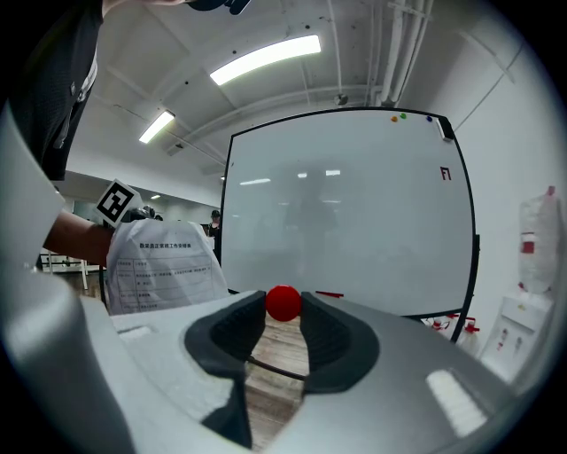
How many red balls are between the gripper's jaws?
There is one red ball between the jaws.

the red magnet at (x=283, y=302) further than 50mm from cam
Yes.

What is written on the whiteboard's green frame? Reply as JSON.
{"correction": "The whiteboard's frame is black, not green, and no writing is visible on it."}

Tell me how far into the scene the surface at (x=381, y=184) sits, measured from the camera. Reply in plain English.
Maybe 426mm.

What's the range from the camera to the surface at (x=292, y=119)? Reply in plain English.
Approximately 578mm.

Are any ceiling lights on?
Yes, there are lit lights on the ceiling.

